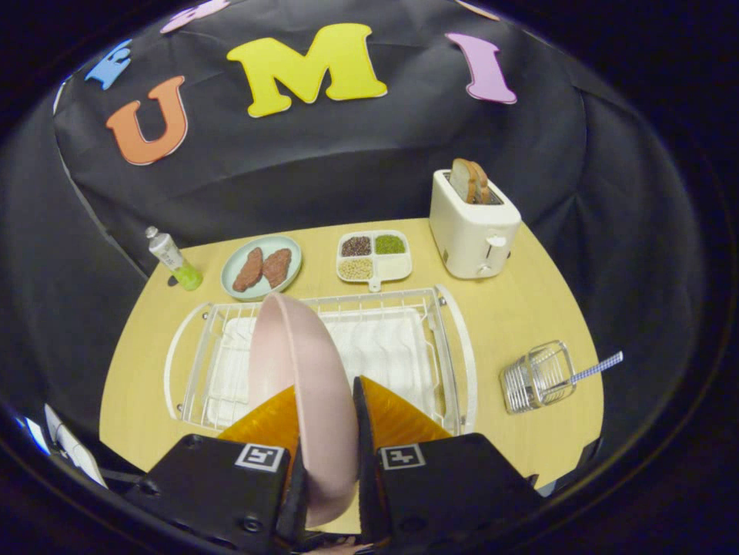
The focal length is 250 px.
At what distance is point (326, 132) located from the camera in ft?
1.684

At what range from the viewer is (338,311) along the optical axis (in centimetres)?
44.5

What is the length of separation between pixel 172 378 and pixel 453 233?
2.172ft

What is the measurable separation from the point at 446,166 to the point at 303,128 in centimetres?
40.1

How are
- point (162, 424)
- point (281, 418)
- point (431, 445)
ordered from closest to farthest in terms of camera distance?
1. point (431, 445)
2. point (281, 418)
3. point (162, 424)

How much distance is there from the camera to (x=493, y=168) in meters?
0.623

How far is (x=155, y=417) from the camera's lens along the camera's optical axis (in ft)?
0.917

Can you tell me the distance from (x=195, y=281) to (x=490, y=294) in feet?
2.252

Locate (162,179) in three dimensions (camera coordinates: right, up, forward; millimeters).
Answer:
(-601, 348, 487)

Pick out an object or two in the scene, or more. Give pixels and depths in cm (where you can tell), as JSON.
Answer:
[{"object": "white wire rack", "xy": [446, 347]}, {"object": "wire basket", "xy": [536, 378]}, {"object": "pink plate", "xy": [299, 370], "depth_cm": 8.8}, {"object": "spoon", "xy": [596, 369]}]

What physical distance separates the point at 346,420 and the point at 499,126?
2.650 ft

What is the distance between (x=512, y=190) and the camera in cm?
68.0

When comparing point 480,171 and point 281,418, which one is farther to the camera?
point 480,171

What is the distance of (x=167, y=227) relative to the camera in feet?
2.050

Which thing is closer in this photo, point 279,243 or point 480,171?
point 480,171

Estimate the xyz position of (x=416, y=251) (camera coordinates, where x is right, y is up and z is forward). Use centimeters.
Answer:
(11.0, 6.8, 56.6)

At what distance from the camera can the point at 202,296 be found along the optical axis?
51.2cm

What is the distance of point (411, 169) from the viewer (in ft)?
2.037
